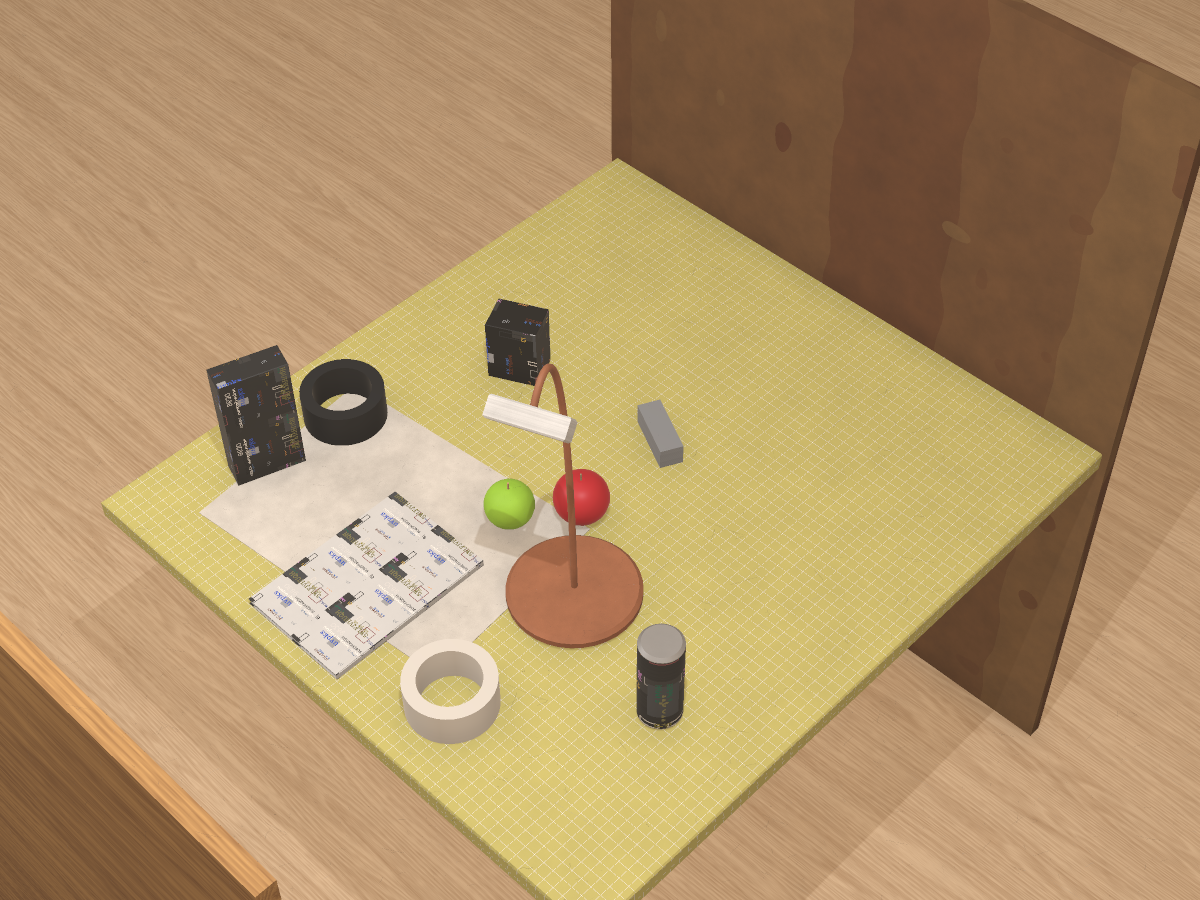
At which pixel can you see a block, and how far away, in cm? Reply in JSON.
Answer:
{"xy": [660, 433], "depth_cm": 240.4}

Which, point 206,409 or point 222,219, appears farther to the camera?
point 222,219

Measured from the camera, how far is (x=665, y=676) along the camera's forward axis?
2.06 m

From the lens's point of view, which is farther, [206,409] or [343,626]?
[206,409]

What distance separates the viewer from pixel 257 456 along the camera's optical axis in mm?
2369

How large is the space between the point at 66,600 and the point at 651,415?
3.794 ft

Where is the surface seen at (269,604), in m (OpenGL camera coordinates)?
(-0.390, -0.182, -2.252)

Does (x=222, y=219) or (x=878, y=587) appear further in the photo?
(x=222, y=219)

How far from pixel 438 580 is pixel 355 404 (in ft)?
1.06

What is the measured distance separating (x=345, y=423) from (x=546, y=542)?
0.31 metres

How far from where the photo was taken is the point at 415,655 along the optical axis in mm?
2153

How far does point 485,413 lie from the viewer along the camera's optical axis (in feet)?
6.27

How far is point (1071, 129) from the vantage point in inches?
84.76

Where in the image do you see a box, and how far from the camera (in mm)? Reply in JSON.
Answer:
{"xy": [517, 341], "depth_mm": 2450}

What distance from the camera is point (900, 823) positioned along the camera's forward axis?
9.101ft

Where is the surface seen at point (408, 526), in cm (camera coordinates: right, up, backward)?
(-23.4, -9.3, -233.1)

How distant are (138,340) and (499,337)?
1230 mm

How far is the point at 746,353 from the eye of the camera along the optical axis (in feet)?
8.34

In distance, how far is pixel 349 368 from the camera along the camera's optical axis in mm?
2460
